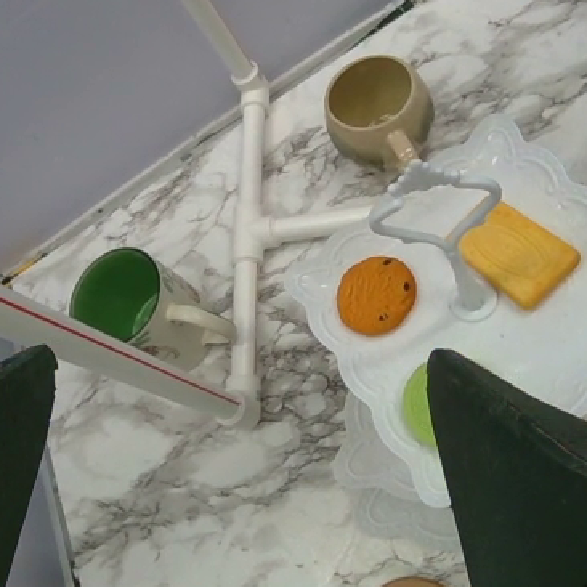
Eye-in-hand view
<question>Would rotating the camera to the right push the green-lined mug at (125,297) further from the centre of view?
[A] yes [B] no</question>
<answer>[A] yes</answer>
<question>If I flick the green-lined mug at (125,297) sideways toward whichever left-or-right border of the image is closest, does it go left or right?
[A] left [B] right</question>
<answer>[A] left</answer>
